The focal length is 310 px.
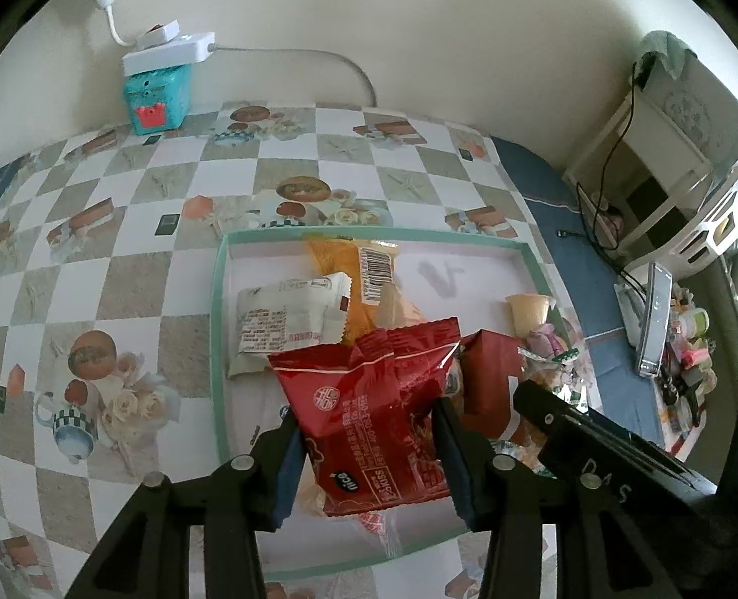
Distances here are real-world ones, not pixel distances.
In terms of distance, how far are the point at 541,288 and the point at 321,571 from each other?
0.992 feet

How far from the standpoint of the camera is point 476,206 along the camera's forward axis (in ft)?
1.12

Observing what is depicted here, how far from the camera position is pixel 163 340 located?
18.2 cm

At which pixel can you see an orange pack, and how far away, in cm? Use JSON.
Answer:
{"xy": [366, 282], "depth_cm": 19.3}

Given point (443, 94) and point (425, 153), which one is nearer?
point (425, 153)

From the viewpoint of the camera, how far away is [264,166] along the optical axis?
0.29m

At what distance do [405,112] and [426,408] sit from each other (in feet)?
1.46

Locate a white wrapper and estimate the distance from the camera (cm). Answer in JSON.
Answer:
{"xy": [291, 318], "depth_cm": 16.8}

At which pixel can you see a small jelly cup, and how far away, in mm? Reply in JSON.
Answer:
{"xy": [530, 310], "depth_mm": 244}

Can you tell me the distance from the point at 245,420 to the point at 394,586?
15.4 centimetres

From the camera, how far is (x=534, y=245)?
0.34 metres

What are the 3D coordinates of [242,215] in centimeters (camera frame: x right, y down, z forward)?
(-11.1, -7.6, 25.0)

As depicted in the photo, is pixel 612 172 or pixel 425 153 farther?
pixel 612 172

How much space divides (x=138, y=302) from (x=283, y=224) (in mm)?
138

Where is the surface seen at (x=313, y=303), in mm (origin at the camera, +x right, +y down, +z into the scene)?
(-31, 2, 169)

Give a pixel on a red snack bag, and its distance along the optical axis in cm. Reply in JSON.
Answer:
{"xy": [372, 408], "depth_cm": 9.0}

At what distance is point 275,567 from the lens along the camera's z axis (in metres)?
0.13

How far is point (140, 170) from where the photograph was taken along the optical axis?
24.9 centimetres

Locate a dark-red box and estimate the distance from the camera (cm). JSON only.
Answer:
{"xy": [487, 378], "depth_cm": 17.5}

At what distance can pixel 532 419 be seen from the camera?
0.424 feet

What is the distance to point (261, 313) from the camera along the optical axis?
0.579 feet

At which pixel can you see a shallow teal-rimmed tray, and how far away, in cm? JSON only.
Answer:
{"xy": [218, 333], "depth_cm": 17.8}

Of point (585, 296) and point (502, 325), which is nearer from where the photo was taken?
point (502, 325)
